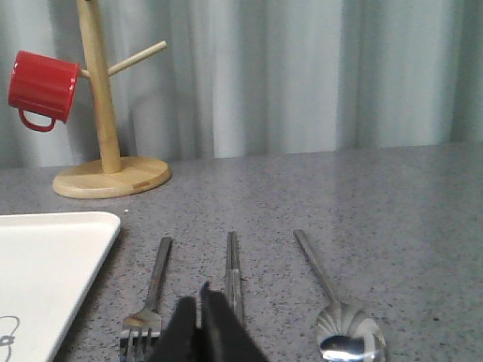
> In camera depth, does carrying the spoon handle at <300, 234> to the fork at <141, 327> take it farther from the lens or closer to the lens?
Closer
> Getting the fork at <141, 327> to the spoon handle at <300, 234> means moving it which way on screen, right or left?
Right
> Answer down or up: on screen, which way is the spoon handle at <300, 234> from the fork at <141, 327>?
Up
